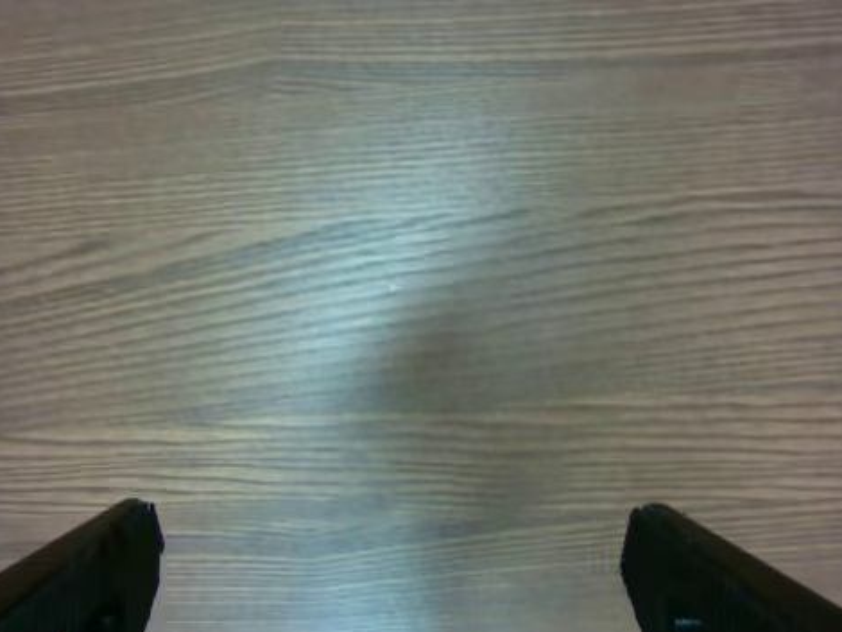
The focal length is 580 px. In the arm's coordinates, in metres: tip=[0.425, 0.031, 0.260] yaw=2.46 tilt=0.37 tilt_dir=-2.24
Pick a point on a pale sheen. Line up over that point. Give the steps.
Pale sheen: pixel (432, 235)
Going straight down, the gripper lands at: (395, 349)
Gap right in the image ≈ 0.023 m
Gap up in the image ≈ 0.070 m
Image right, in the arm's axes = (cos(yaw), sin(yaw)) = (cos(2.46), sin(2.46)) = (-0.777, 0.630)
Image up, in the arm's axes = (-sin(yaw), cos(yaw)) = (-0.630, -0.777)
Move = gap right * image right + gap up * image up = 0.023 * (-0.777, 0.630) + 0.070 * (-0.630, -0.777) = (-0.062, -0.040) m
Goal = tip + move = (0.425, 0.031) + (-0.062, -0.040) = (0.363, -0.009) m
Distance to move = sqrt((-0.062)^2 + (-0.040)^2) = 0.074 m
Lined up to begin with (within 0.02 m)? 0.074 >= 0.02, so no
